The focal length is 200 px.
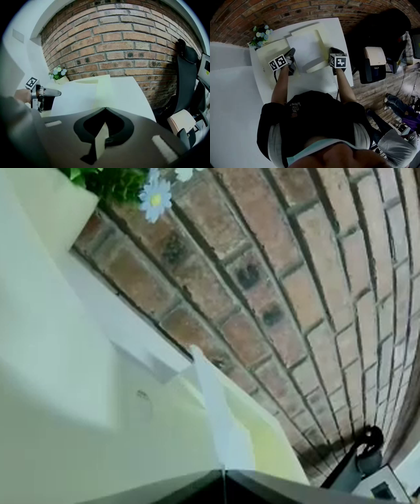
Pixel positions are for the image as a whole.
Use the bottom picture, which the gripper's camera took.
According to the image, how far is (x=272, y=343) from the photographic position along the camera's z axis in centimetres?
33.3

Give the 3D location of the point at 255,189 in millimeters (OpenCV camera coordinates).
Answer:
(53, -179, 214)

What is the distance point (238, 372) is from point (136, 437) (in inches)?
9.76

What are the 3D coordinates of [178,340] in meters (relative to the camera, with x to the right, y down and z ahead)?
(-0.047, 0.005, 0.298)

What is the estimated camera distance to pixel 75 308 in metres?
0.163

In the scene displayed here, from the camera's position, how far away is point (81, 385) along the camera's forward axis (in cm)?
12.1

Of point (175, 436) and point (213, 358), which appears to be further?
point (213, 358)

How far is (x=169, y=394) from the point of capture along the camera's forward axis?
0.647 ft

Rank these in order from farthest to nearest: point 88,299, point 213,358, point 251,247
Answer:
point 213,358, point 251,247, point 88,299

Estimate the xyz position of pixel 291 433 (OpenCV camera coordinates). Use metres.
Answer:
(0.242, 0.283, 0.513)

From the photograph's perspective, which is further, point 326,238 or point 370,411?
point 370,411

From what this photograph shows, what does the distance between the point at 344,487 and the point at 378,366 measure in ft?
1.852

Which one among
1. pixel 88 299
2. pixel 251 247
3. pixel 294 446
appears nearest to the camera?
pixel 88 299

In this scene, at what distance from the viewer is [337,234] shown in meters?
0.254

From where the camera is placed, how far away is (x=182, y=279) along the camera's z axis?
25.5cm

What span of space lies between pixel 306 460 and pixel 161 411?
0.798m

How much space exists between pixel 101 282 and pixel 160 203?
12.7 cm

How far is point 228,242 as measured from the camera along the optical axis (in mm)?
241

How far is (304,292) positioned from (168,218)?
220 millimetres

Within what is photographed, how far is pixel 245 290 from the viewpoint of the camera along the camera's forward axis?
0.277 meters

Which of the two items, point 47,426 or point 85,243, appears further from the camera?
point 85,243

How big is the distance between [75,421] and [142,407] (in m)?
0.062

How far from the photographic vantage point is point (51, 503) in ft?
0.187
